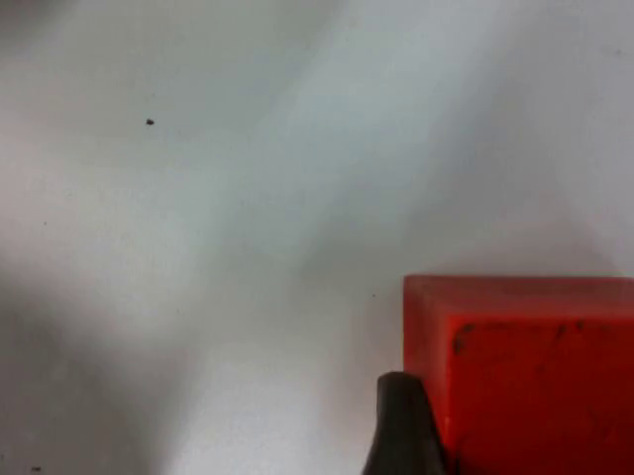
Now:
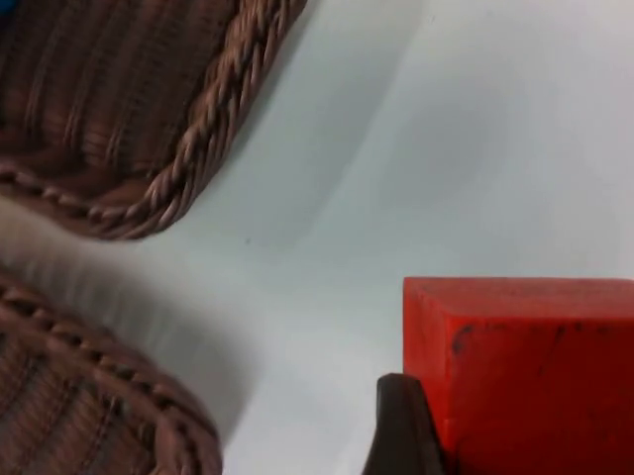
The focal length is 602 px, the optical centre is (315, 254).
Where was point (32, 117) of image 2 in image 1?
out of view
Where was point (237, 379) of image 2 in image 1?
[129, 434]
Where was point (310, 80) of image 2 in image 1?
out of view
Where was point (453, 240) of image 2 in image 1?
[602, 126]
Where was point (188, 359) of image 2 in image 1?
[23, 394]
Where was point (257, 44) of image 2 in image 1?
out of view
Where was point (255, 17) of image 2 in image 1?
out of view
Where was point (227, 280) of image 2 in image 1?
[96, 223]
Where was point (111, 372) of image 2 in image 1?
out of view
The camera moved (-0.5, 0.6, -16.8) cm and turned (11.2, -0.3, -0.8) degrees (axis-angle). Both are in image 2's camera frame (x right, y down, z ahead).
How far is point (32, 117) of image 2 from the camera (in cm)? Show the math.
Match in image 1: out of view, so can't triangulate
Estimated depth ≈ 30.6 cm
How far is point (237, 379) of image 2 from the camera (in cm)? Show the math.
Match in image 1: (129, 434)
Lens distortion: small
Without the rotation = (129, 434) rotated by (-11.2, 0.3, 0.8) degrees = (114, 569)
Disparity in y = 569 - 379 = 190 px
Pixels from centre = 569 - 254 = 315 px
Depth = (focal length · move down - pixels from centre · move ahead) / disparity = (602 · 0.6 - 315 · (-16.8)) / 190 = (361.2 - (-5292)) / 190 = 5653.2 / 190 = 29.8 cm
